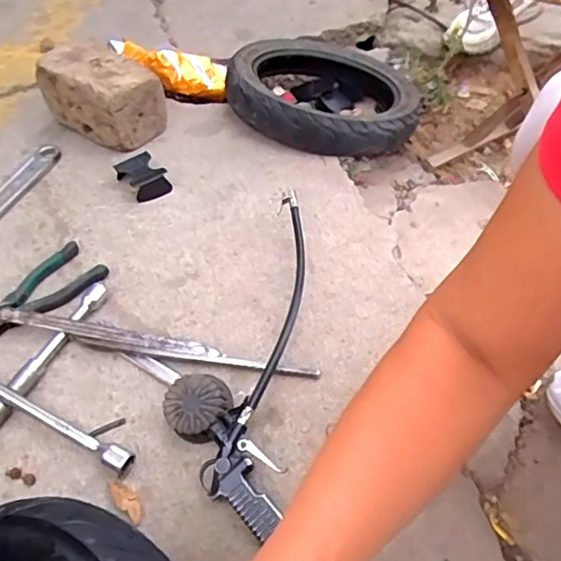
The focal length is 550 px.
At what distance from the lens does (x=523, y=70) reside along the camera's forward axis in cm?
84.3

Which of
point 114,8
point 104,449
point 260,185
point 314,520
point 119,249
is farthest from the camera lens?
point 114,8

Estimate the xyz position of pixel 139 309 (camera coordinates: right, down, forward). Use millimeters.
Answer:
(-183, 37, 692)

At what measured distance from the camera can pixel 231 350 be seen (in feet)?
2.16

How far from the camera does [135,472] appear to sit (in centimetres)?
56.5

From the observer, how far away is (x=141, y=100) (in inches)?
33.37

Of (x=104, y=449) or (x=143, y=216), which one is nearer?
(x=104, y=449)

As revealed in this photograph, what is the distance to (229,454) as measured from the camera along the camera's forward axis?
54.6 centimetres

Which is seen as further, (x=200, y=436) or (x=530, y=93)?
(x=530, y=93)

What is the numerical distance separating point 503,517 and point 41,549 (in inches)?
17.19

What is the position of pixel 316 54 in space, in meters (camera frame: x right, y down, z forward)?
(0.067, -0.438, 1.085)

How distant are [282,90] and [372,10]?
0.33 meters

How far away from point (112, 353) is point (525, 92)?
0.72 m

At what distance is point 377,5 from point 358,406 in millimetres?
1204

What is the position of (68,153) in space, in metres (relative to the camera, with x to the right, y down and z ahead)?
(-0.345, -0.205, 0.877)

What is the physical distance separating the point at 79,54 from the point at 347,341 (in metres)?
0.62

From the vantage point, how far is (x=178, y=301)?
0.70 metres

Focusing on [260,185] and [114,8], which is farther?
[114,8]

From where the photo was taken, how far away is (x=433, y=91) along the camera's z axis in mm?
1171

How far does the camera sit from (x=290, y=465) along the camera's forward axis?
576mm

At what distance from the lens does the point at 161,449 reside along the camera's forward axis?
0.58 metres

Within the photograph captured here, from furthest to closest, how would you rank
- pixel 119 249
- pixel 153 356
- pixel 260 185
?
pixel 260 185, pixel 119 249, pixel 153 356

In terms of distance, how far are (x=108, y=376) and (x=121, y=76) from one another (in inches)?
18.51
